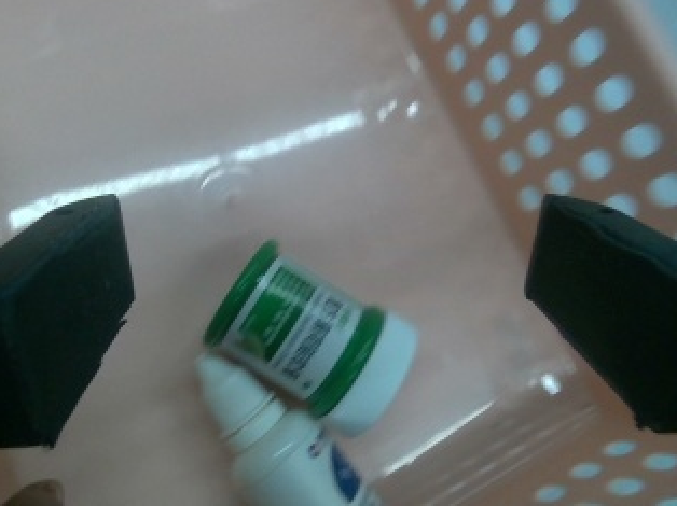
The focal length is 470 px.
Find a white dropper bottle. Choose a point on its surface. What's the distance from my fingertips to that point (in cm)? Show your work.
Where the fingertips would meet: pixel (327, 227), depth ≈ 10.8 cm
White dropper bottle: pixel (292, 468), depth ≈ 13.0 cm
Ahead = object depth - fingertip depth = 13.0 - 10.8 = 2.2 cm
Right of the fingertips ≈ -0.9 cm
Down from the fingertips ≈ 6.6 cm
Straight-line distance = sqrt(ahead^2 + right^2 + down^2) = sqrt(2.2^2 + (-0.9)^2 + 6.6^2) = 7.0 cm
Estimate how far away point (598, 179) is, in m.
0.142
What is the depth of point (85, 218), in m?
0.079
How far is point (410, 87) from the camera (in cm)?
19.5
